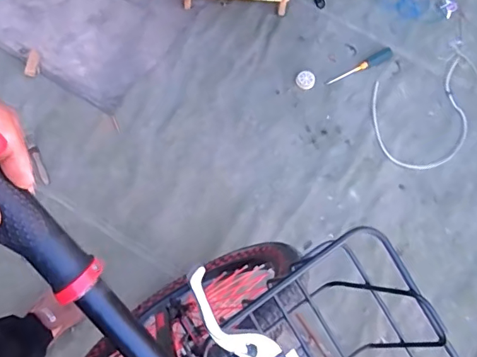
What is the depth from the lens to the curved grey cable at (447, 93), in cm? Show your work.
Edges: (460, 55), (394, 164)
True size parallel to the image plane ≈ 35.1 cm
Size in pixels = sqrt((460 - 394)^2 + (164 - 55)^2) = 127 px
Focal length ≈ 470 px
Depth = focal length * true size / size in pixels = 470 * 35.1 / 127 = 129.9 cm
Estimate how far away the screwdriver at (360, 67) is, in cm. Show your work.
Edges: (327, 85), (391, 49)
True size parallel to the image plane ≈ 20.5 cm
Size in pixels = sqrt((391 - 327)^2 + (85 - 49)^2) = 73 px
Depth = focal length * true size / size in pixels = 470 * 20.5 / 73 = 132.0 cm
